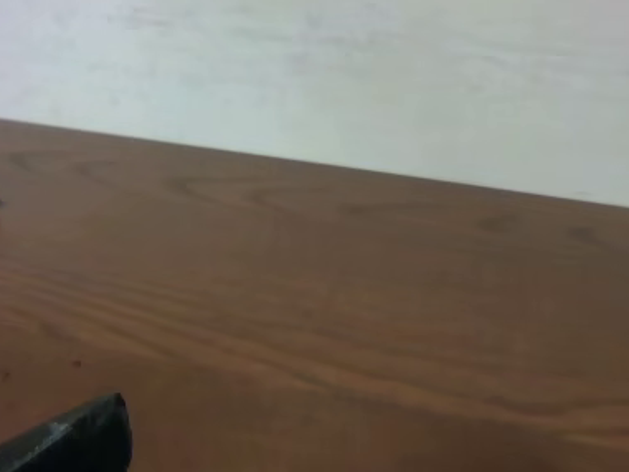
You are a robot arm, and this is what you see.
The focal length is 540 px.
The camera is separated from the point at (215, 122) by 668 millimeters.
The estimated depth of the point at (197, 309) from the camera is 403 millimeters.
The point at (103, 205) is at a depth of 546 millimeters.
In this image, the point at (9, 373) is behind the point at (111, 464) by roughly 258 millimeters.
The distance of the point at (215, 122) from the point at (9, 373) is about 391 millimeters.
